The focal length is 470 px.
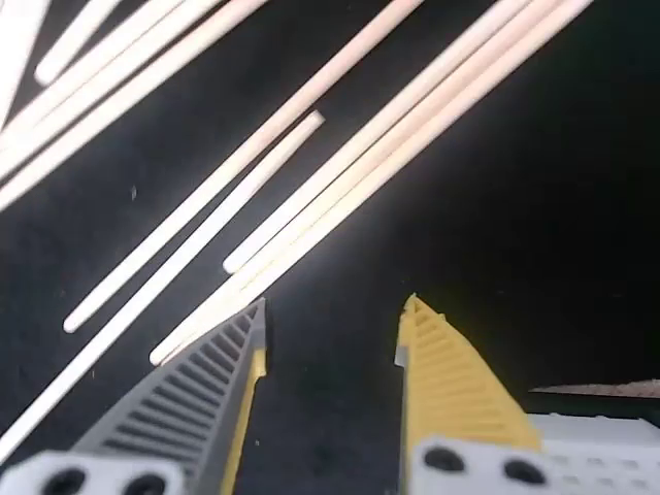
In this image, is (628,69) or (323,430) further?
(323,430)

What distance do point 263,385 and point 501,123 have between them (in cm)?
12.4

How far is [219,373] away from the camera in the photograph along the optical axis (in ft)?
0.33

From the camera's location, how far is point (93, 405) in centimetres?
19.4

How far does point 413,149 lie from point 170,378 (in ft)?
0.33

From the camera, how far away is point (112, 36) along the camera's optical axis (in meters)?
0.15

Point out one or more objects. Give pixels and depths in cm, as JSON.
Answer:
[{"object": "chopsticks", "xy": [309, 196], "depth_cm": 15.8}]

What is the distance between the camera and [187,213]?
165 mm

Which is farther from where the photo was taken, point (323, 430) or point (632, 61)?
point (323, 430)

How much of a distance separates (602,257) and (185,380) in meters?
0.13

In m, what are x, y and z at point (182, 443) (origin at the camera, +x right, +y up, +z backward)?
(-0.023, -0.035, -0.080)

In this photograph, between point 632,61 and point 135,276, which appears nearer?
point 632,61

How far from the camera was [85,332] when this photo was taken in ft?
0.61

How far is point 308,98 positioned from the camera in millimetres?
149

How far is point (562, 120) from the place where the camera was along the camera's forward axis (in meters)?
0.14

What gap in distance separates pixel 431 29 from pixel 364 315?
0.09 metres

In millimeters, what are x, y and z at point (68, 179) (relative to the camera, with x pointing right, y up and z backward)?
(-89, 22, -169)

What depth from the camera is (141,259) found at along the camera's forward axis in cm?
17.3
